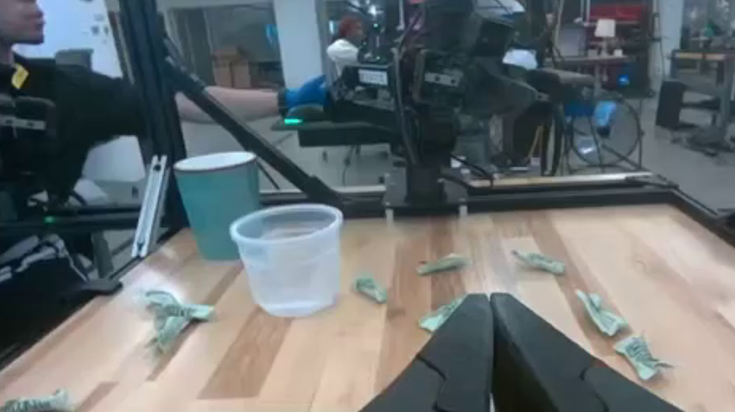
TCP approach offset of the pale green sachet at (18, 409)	200 mm
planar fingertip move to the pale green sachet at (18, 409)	left 313 mm and down 196 mm
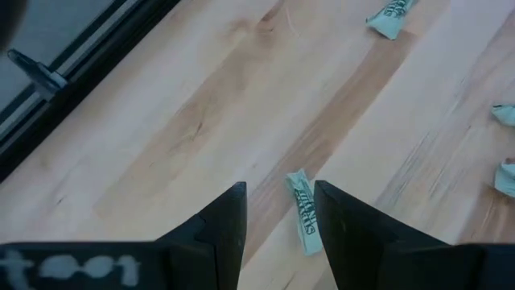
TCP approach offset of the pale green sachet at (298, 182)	76 mm
